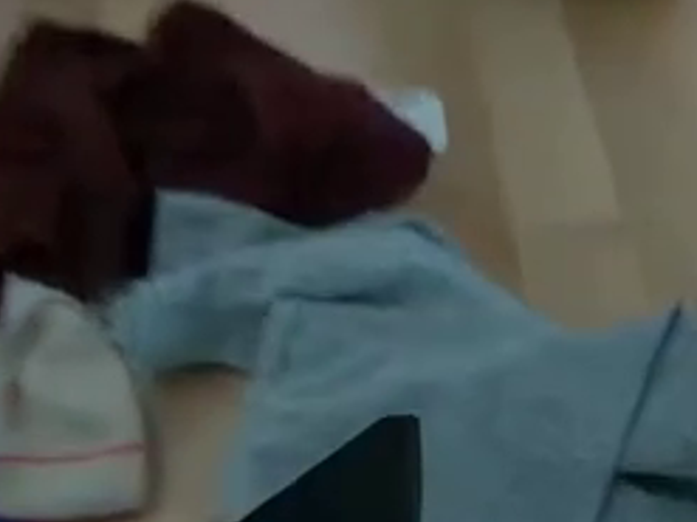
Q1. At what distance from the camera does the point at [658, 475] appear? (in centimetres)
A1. 24.0 cm

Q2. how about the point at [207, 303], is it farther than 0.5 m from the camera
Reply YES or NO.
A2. NO

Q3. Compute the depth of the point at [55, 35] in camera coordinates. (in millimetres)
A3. 391 mm

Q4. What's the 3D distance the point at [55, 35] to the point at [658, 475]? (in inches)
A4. 11.5 in

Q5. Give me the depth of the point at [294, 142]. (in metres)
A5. 0.325 m

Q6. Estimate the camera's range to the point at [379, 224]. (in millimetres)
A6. 316 mm

